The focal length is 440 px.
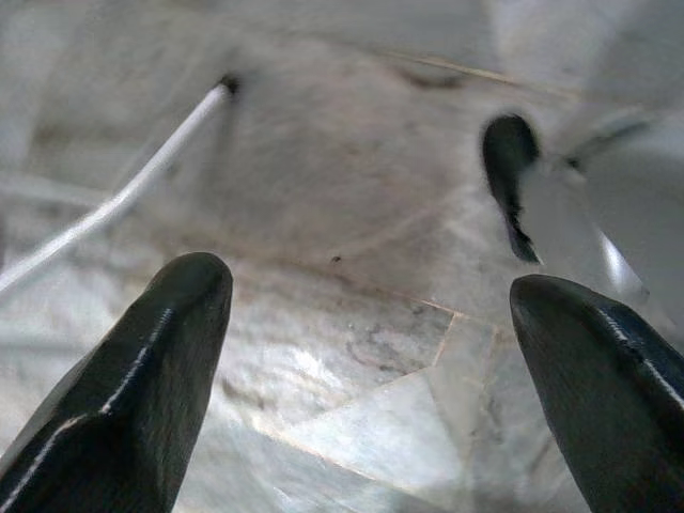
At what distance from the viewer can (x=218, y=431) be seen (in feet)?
2.392

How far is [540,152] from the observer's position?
1.761 feet

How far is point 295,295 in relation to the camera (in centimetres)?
64.9

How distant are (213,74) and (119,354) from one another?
63.3 cm

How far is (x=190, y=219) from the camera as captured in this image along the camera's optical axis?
0.663m

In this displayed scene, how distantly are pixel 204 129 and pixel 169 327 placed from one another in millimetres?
621

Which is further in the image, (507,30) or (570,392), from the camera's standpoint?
(507,30)

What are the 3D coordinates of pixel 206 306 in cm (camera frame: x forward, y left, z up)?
(8.2, 2.7, -0.9)

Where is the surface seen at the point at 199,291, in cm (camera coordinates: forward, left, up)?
(8.1, 2.8, -0.6)

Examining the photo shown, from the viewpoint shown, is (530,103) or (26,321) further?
(26,321)

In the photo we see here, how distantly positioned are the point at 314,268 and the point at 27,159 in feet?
1.767

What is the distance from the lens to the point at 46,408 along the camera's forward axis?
5.6 cm

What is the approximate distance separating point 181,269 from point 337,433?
646mm

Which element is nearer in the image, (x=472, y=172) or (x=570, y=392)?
(x=570, y=392)

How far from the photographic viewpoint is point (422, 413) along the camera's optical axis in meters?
0.633

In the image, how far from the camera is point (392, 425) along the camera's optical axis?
648 mm

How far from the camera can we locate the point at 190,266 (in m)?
0.090
